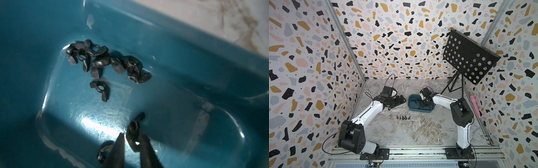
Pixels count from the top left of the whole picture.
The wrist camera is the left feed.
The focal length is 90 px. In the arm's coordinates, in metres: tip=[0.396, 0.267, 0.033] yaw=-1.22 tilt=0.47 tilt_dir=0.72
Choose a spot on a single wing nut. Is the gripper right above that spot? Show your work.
Single wing nut: pixel (100, 89)
Going straight down, the gripper lands at: (133, 137)
Error right in the image ≈ -0.038 m
Error up in the image ≈ 0.045 m
Image right, in the arm's axes = (cos(yaw), sin(yaw)) = (cos(-1.22), sin(-1.22)) = (0.344, -0.939)
Image up, in the arm's axes = (-sin(yaw), cos(yaw)) = (0.939, 0.344)
Move = error right × image right + error up × image up = -0.038 × (0.344, -0.939) + 0.045 × (0.939, 0.344) = (0.029, 0.051) m
Goal = tip + move = (0.396, 0.267) + (0.029, 0.051) = (0.425, 0.318) m
Distance to move = √(0.029² + 0.051²) = 0.059 m
Lined up (within 0.02 m)? 0.059 ≥ 0.02, so no
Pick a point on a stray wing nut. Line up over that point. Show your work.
Stray wing nut: pixel (104, 151)
Going straight down, the gripper lands at: (133, 137)
Error right in the image ≈ -0.035 m
Error up in the image ≈ -0.023 m
Image right, in the arm's axes = (cos(yaw), sin(yaw)) = (cos(-1.22), sin(-1.22)) = (0.344, -0.939)
Image up, in the arm's axes = (-sin(yaw), cos(yaw)) = (0.939, 0.344)
Move = error right × image right + error up × image up = -0.035 × (0.344, -0.939) + (-0.023) × (0.939, 0.344) = (-0.034, 0.025) m
Goal = tip + move = (0.396, 0.267) + (-0.034, 0.025) = (0.362, 0.292) m
Distance to move = √((-0.034)² + 0.025²) = 0.042 m
Lined up before moving (within 0.02 m)? 0.042 ≥ 0.02, so no
